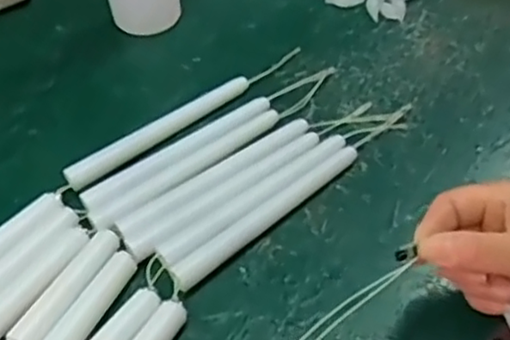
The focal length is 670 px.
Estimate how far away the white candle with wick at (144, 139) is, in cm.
48.4
